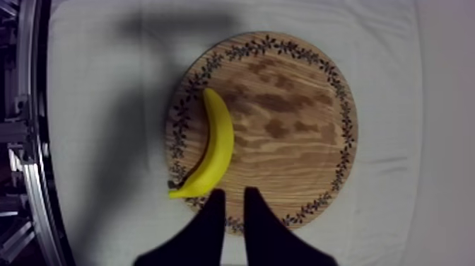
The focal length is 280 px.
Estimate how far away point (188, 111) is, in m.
0.35
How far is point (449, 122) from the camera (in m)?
0.44
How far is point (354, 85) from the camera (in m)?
0.42
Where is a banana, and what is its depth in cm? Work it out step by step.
Location: (215, 145)
Endpoints: (189, 198), (225, 103)
Span in the image = sqrt((225 - 189)**2 + (198 - 103)**2) = 102 px
Actual span ~ 12.7 cm
Depth = focal length * actual span / span in the image = 280 * 12.7 / 102 = 34.9 cm
